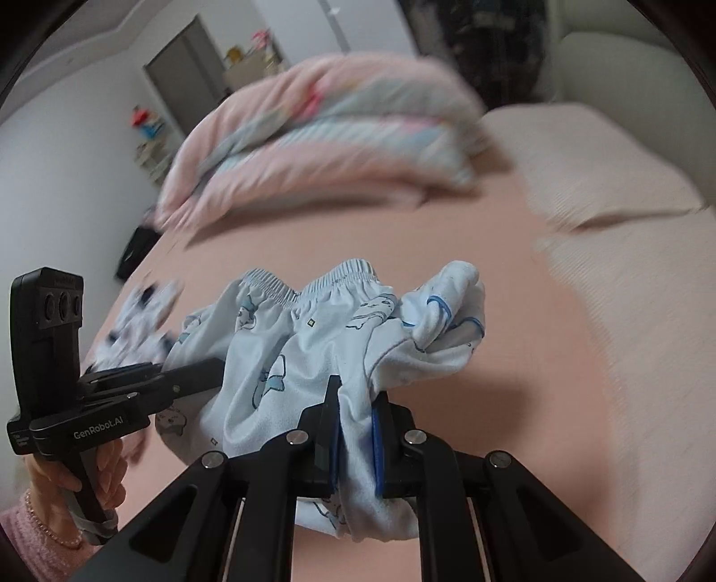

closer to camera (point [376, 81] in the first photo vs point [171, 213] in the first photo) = Point [376, 81] in the first photo.
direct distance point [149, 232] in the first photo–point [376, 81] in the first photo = 250 centimetres.
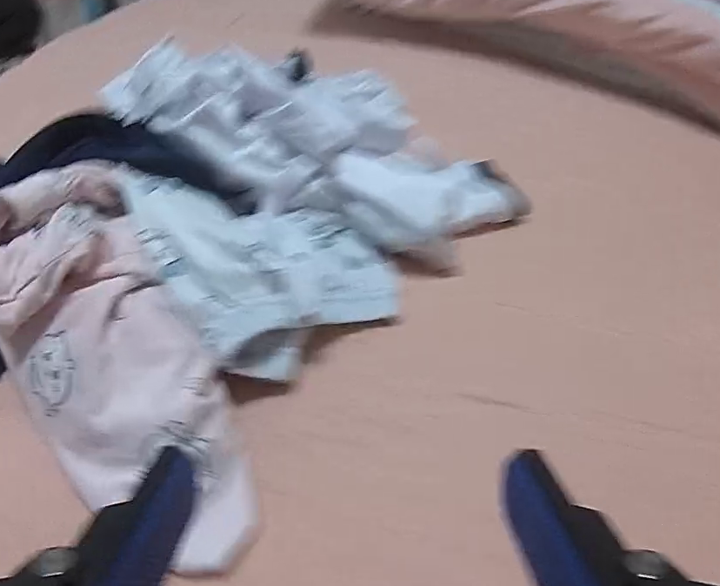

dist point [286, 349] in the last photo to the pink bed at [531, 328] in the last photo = 18 centimetres.
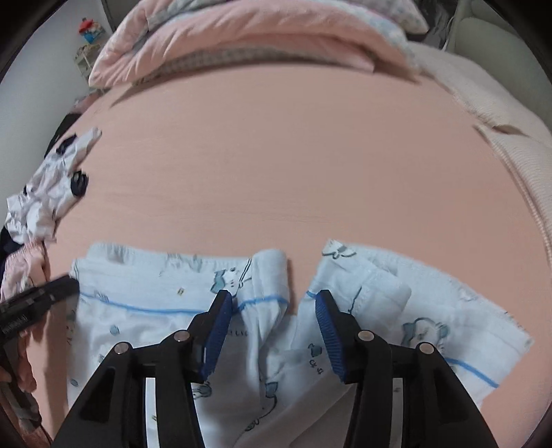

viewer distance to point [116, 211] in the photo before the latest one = 35 centimetres.
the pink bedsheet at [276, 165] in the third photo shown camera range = 20 centimetres.
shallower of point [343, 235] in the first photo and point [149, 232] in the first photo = Point [343, 235] in the first photo.
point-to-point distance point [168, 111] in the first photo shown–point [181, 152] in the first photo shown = 285 centimetres.
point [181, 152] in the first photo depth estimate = 60 centimetres.
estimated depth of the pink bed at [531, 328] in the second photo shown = 39 centimetres.
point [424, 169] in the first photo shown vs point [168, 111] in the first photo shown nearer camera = Point [424, 169] in the first photo shown.
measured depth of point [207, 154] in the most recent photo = 22 centimetres.
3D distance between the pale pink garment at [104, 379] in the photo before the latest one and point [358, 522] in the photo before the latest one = 17 centimetres.
